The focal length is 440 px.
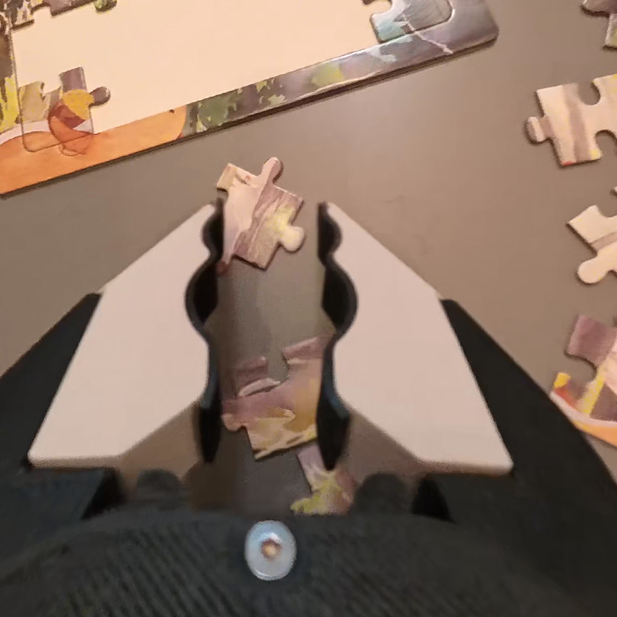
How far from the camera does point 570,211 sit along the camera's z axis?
159 millimetres

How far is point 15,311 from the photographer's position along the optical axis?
0.166 m

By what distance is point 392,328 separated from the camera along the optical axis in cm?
8.8

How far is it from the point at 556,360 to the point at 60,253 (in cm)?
18.4

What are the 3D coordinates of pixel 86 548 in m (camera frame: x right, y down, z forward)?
(-0.025, 0.026, 0.052)

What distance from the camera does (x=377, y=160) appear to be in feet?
0.538

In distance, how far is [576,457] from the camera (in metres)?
0.071

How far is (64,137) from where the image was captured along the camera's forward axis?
0.560 feet

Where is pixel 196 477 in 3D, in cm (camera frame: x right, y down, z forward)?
(-3.9, 5.5, 15.8)

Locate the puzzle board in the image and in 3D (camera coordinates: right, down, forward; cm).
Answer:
(322, 84), at (0.6, -9.1, 16.6)

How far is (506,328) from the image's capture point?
0.514 feet

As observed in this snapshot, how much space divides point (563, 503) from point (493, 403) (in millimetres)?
16

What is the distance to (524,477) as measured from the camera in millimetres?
68
